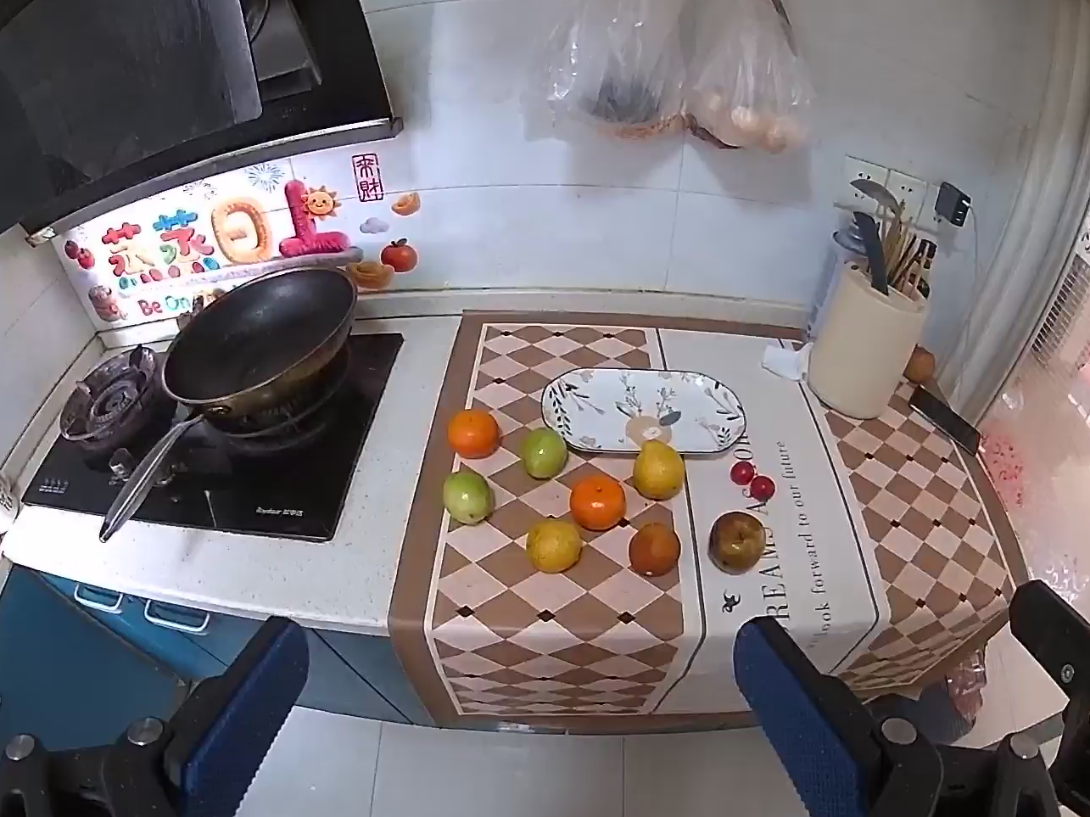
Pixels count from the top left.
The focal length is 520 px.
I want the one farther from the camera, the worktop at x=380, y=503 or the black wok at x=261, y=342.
the black wok

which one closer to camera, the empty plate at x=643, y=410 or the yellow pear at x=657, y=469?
the yellow pear

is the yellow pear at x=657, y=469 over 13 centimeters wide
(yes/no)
no

